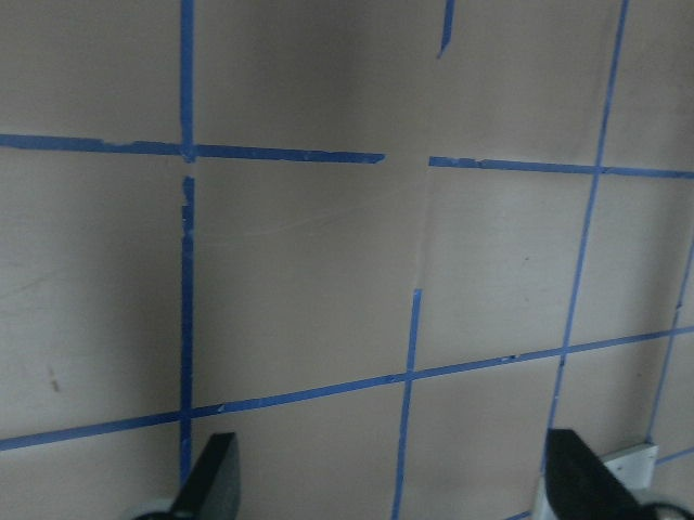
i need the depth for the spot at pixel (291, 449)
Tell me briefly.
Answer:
Somewhere near 52.2 cm.
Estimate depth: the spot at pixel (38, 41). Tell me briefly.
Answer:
Roughly 35.4 cm.
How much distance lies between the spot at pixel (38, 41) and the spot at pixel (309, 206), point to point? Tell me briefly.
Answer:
About 24.0 cm, straight-line.
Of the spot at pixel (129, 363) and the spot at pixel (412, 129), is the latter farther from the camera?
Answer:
Yes
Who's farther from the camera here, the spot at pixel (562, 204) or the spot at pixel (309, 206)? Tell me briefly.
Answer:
The spot at pixel (562, 204) sits farther back.
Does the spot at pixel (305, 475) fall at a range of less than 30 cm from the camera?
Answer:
No
